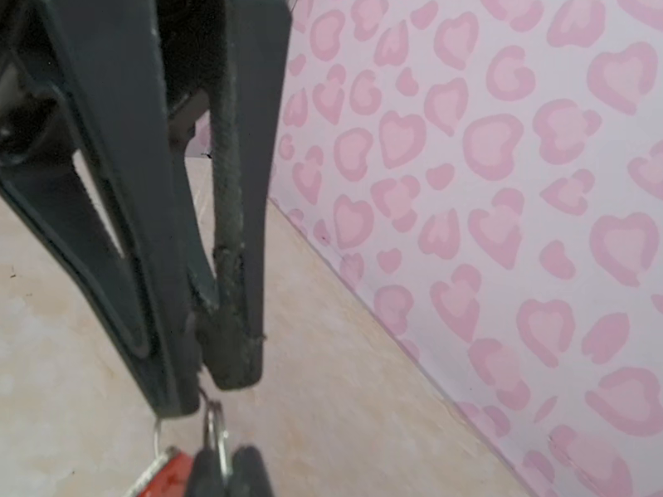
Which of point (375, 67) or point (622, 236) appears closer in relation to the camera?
point (622, 236)

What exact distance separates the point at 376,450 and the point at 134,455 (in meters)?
0.236

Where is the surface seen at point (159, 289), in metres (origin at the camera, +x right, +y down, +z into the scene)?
(-0.033, 0.007, 0.103)

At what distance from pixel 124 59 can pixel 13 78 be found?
0.028 meters

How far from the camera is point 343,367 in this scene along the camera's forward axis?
64.1 cm

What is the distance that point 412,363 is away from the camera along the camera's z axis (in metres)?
0.708

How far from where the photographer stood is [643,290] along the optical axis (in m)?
0.600

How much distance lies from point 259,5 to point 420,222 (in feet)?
2.103

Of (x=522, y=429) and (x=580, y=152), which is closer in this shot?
(x=580, y=152)

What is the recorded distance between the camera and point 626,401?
0.614 metres

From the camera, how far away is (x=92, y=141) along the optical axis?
0.092 metres

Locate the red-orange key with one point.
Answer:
[164, 482]

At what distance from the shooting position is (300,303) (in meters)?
0.693

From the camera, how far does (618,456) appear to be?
24.51 inches

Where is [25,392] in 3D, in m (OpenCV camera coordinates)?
(-0.238, 0.104, 0.412)

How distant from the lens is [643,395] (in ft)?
1.986

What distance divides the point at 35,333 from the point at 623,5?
0.630 m

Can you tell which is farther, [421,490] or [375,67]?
[375,67]
